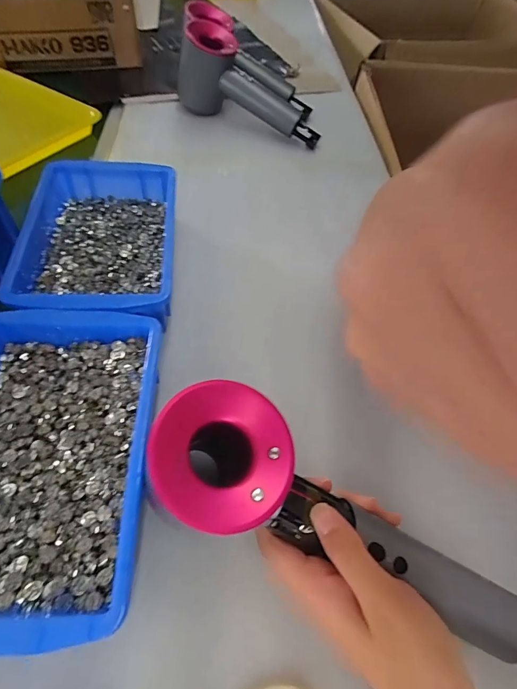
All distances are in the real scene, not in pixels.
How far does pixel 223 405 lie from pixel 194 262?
26.7cm

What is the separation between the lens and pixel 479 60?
1.02m

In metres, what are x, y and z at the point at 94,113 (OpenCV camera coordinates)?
(-0.245, -0.342, 0.532)

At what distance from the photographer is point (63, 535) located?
0.22 meters

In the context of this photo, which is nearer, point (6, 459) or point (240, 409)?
point (240, 409)

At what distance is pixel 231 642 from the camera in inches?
9.04

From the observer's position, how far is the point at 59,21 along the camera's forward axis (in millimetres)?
573

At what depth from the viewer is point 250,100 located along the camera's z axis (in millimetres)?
552

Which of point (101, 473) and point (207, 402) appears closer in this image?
point (207, 402)

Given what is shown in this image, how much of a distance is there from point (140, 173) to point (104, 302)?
188 mm

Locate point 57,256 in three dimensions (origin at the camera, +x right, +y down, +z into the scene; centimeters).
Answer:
(-19.7, -8.5, 35.0)

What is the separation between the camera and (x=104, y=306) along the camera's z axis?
28.9 centimetres

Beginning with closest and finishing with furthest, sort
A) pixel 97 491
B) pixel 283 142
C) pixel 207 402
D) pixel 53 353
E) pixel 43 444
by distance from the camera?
1. pixel 207 402
2. pixel 97 491
3. pixel 43 444
4. pixel 53 353
5. pixel 283 142

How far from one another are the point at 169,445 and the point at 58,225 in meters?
0.30

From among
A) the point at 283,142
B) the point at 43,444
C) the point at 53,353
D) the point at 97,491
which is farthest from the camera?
the point at 283,142

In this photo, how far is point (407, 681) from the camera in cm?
18.0

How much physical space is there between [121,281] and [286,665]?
32.4cm

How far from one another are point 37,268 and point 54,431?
0.16m

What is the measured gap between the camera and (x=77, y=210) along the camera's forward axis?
391 millimetres

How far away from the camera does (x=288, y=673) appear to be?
0.22 meters

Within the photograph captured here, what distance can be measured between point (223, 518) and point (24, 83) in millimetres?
711

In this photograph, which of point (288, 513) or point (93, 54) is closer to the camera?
point (288, 513)

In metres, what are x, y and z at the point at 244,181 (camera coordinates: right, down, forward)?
(-0.020, -0.227, 0.512)
